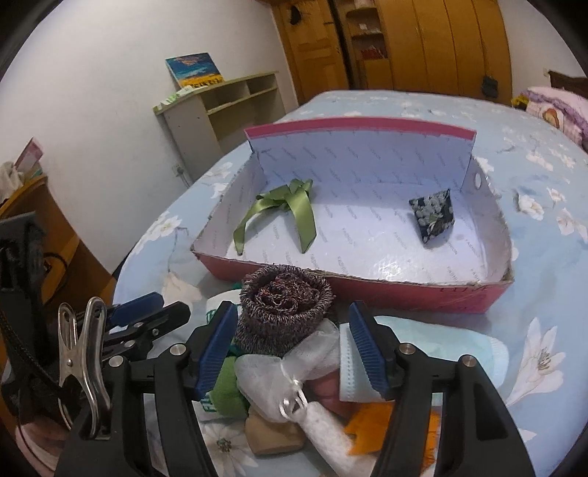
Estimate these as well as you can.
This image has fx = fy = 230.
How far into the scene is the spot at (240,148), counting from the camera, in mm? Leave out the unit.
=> 562
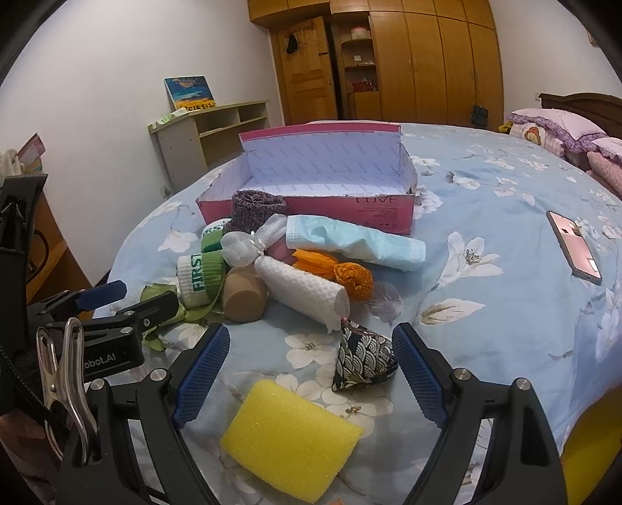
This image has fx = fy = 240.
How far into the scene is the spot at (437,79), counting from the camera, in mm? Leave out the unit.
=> 1886
